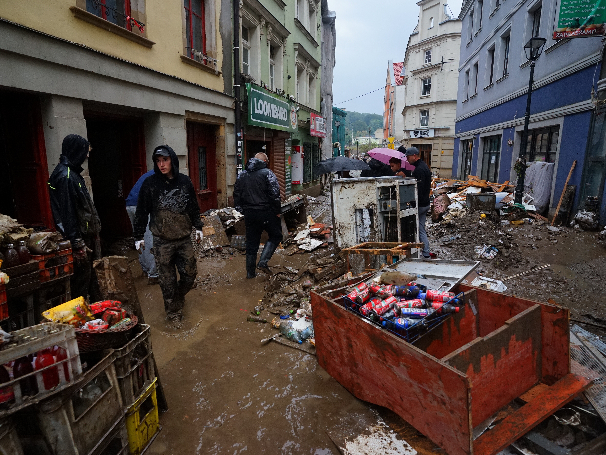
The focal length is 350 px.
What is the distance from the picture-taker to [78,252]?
130 inches

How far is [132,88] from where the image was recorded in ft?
19.2

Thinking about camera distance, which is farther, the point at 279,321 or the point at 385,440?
the point at 279,321

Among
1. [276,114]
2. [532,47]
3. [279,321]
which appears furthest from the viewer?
[276,114]

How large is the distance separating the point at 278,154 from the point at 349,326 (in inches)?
438

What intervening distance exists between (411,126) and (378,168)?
963 inches

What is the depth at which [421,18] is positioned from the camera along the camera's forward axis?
97.5 feet

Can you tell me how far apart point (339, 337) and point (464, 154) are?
20423 millimetres

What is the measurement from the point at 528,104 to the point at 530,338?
894 cm

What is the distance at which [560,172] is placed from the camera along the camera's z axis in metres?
9.47

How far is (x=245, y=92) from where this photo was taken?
9.40 meters

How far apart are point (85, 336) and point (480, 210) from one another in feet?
30.0

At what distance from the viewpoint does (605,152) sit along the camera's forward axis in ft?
24.9

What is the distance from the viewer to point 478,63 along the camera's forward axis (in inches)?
681

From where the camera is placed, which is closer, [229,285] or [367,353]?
[367,353]

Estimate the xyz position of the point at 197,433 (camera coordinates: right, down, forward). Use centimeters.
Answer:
(-75, 146, 242)

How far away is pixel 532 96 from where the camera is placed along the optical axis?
11471 mm

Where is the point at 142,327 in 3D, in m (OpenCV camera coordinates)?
(-1.11, 0.69, 2.33)

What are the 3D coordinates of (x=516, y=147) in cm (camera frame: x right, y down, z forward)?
(751, -283, 1271)

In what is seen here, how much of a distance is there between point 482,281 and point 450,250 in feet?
7.32

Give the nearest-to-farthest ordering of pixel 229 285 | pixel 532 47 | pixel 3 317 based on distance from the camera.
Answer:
1. pixel 3 317
2. pixel 229 285
3. pixel 532 47

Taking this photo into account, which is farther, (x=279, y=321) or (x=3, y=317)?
(x=279, y=321)

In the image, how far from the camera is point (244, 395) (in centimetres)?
284
